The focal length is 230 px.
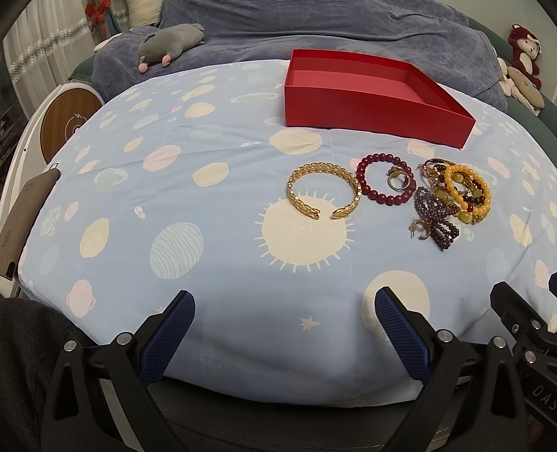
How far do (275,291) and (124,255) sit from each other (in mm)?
127

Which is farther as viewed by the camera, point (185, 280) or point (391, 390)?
point (185, 280)

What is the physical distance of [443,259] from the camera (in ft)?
0.445

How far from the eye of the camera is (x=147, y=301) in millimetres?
132

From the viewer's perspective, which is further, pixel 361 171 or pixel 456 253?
pixel 361 171

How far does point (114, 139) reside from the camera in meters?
0.272

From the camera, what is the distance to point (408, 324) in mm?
75

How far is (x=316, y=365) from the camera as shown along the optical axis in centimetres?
10.7

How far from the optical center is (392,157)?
195 millimetres

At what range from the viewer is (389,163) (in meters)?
0.197

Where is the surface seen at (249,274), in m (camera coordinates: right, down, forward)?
(-0.019, 0.031, 0.142)

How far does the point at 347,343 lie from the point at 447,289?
0.274ft

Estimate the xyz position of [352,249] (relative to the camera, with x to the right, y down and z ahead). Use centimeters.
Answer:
(5.0, 1.6, 14.8)

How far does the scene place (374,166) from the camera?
195 mm

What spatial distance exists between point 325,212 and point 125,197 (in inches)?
7.67

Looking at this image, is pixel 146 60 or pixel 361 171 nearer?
pixel 361 171

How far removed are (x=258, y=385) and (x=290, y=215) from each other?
118 mm
